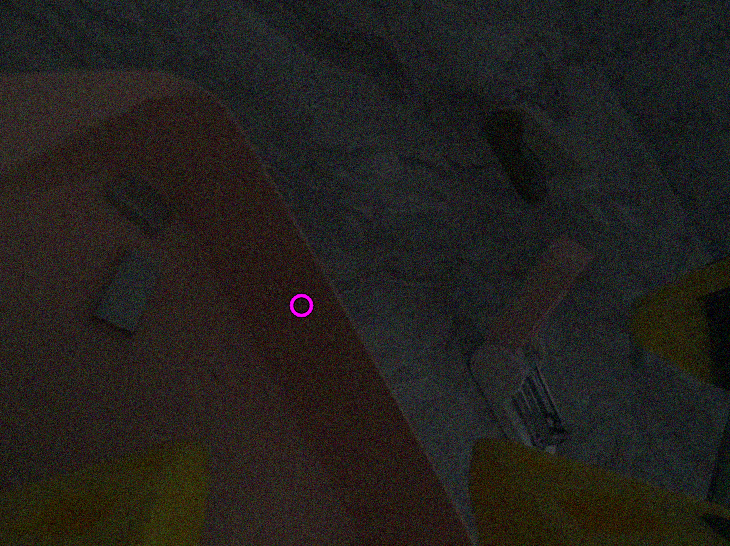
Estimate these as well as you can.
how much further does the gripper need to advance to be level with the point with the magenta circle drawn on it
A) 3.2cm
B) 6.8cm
B

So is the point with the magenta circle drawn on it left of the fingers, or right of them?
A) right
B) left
B

